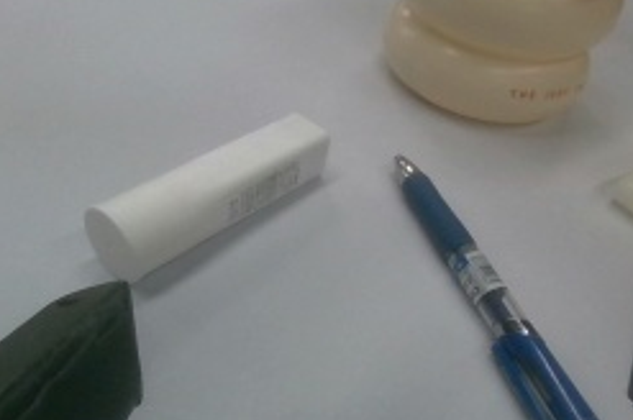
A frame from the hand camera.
**Measure the width of the white eraser stick located at <147, 224> from the image. (Unit: cm) Return JSON.**
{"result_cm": 2.3}

